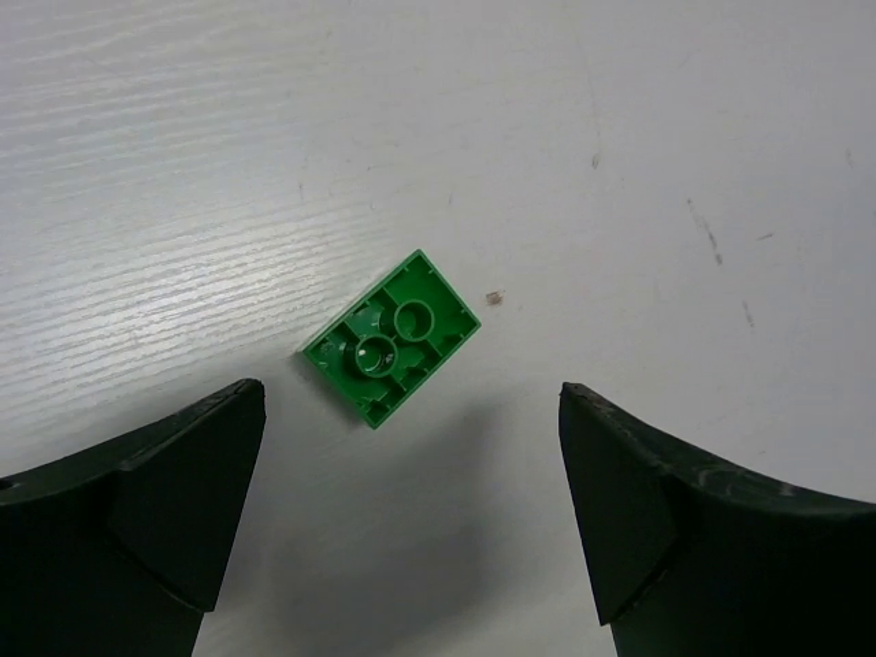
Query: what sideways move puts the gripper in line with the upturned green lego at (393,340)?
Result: left by 0.005 m
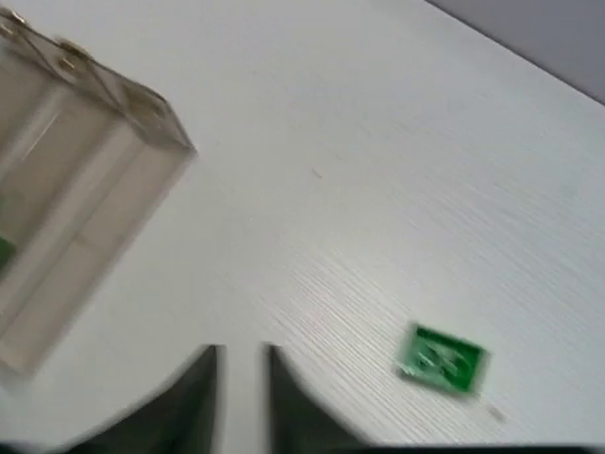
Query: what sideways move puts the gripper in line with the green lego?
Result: right by 0.117 m
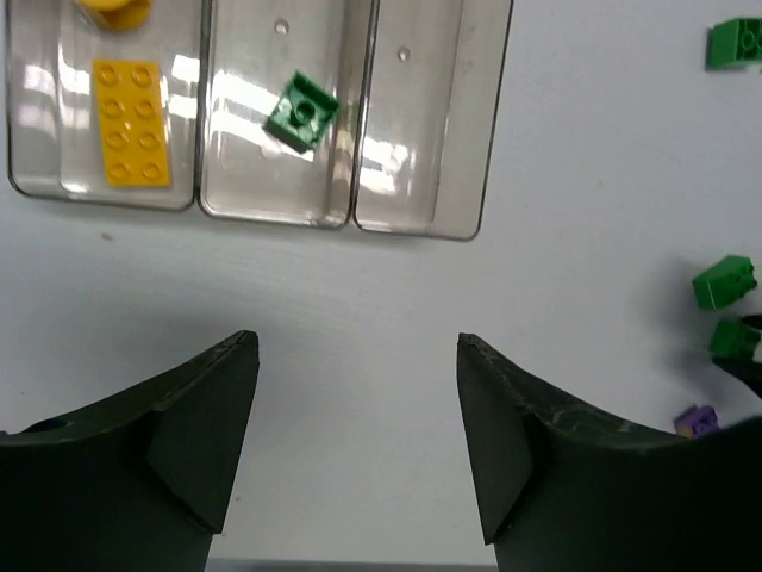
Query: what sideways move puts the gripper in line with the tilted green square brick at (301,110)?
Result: left by 0.038 m
